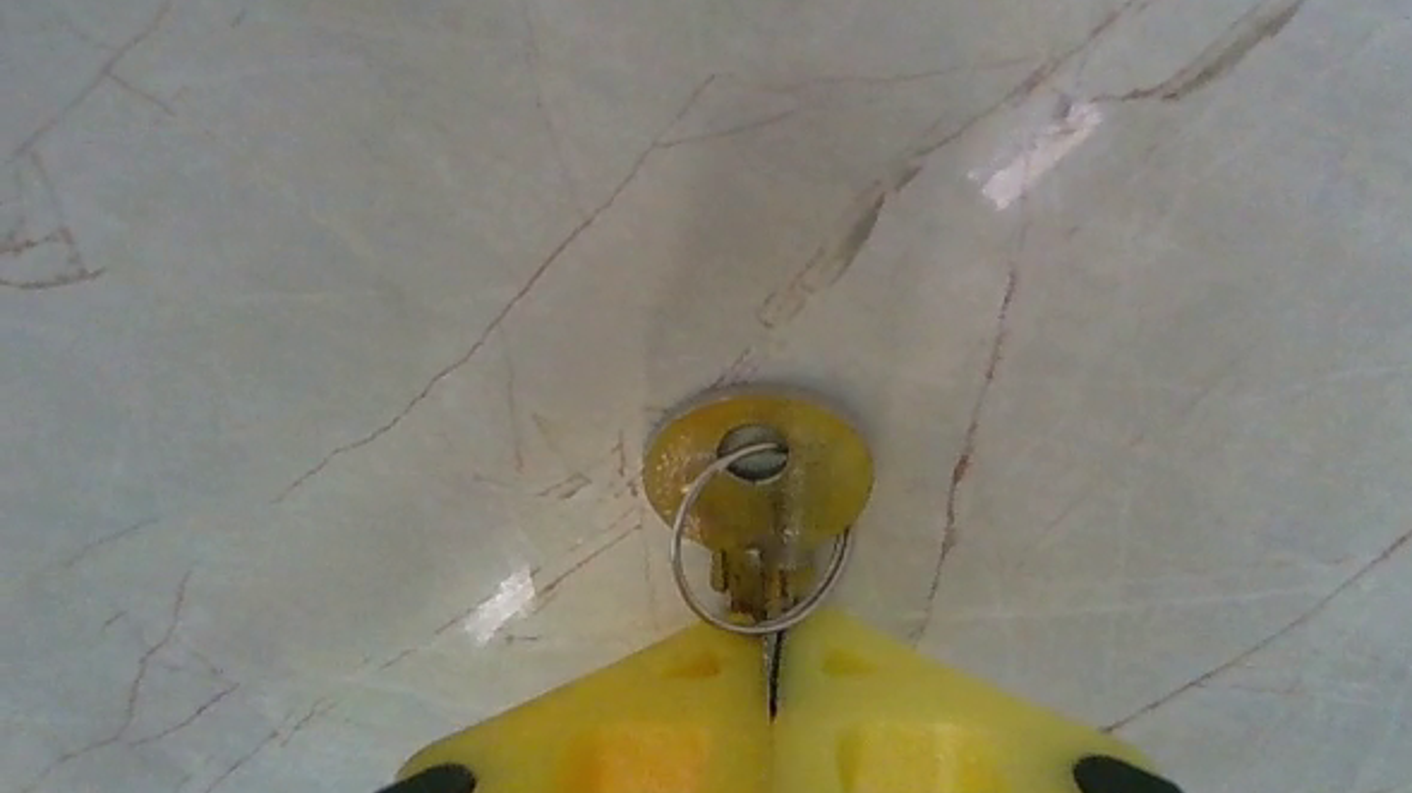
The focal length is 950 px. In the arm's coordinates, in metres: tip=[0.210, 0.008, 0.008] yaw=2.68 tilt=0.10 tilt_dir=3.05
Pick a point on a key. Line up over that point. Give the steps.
Key: pixel (756, 473)
Going straight down, the gripper lands at: (769, 647)
Offset right in the picture ≈ -0.001 m
Offset up in the picture ≈ 0.023 m
Picture right, in the arm's axes = (cos(yaw), sin(yaw)) = (cos(2.68), sin(2.68)) = (-0.895, 0.445)
Picture up, in the arm's axes = (-sin(yaw), cos(yaw)) = (-0.445, -0.895)
Move = offset right · picture right + offset up · picture up = -0.001 · (-0.895, 0.445) + 0.023 · (-0.445, -0.895) = (-0.009, -0.021) m
Target = tip + move = (0.210, 0.008) + (-0.009, -0.021) = (0.201, -0.013) m
Distance to move = √((-0.009)² + (-0.021)²) = 0.023 m
Lined up to begin with (within 0.02 m)? 0.023 ≥ 0.02, so no
